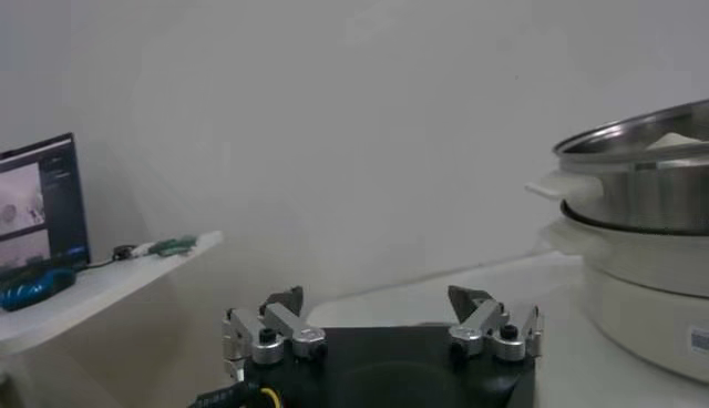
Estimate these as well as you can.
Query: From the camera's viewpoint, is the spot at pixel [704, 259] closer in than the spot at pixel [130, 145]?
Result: Yes.
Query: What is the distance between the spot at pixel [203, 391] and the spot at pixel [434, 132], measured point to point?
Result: Measured point to point, the spot at pixel [203, 391] and the spot at pixel [434, 132] are 765 mm apart.
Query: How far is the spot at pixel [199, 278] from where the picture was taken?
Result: The distance from the camera to the spot at pixel [199, 278] is 773 mm.
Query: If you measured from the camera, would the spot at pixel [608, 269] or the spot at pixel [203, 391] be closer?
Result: When the spot at pixel [608, 269] and the spot at pixel [203, 391] are compared by distance to the camera, the closer is the spot at pixel [608, 269].
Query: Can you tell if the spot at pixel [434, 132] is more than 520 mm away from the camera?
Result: Yes.
